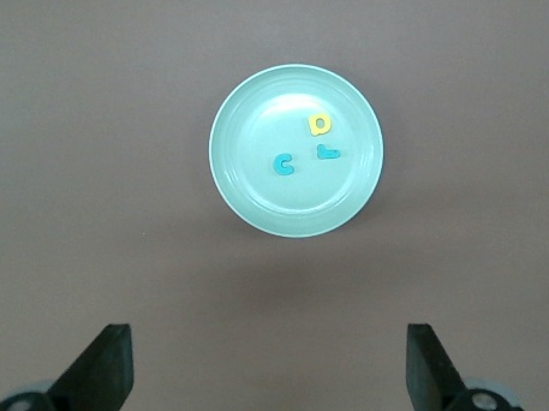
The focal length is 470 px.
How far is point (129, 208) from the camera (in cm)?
55.9
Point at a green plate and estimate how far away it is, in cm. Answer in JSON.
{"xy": [294, 143], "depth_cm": 54.7}
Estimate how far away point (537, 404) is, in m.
0.584
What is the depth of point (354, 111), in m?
0.536
